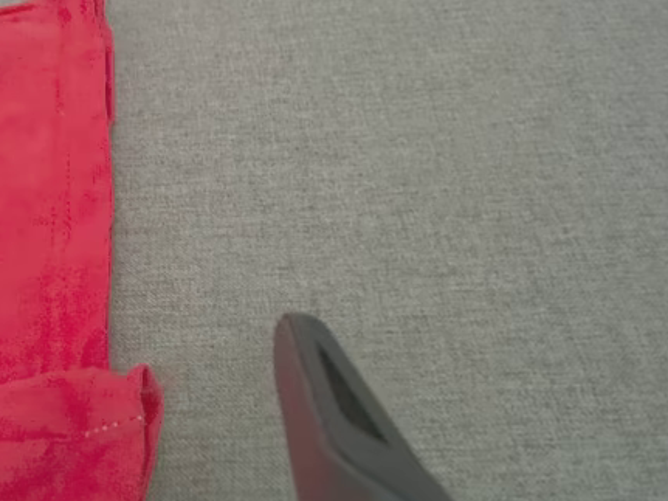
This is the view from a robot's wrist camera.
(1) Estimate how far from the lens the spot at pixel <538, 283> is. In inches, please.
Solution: Measured from the camera, the spot at pixel <538, 283> is 8.7 inches away.
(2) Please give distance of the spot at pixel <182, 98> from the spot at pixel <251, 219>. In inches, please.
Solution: The straight-line distance between the spot at pixel <182, 98> and the spot at pixel <251, 219> is 2.2 inches.
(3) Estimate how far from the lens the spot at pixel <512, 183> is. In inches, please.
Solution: In camera coordinates, the spot at pixel <512, 183> has a depth of 9.5 inches.
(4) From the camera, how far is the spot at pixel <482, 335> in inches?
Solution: The spot at pixel <482, 335> lies at roughly 8.3 inches from the camera.
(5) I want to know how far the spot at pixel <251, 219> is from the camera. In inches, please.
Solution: As far as I can tell, the spot at pixel <251, 219> is 8.7 inches from the camera.
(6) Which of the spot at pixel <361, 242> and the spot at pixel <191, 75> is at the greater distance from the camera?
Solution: Looking at the spot at pixel <361, 242> and the spot at pixel <191, 75>, the one further back is the spot at pixel <191, 75>.
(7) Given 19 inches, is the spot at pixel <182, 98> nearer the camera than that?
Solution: Yes.
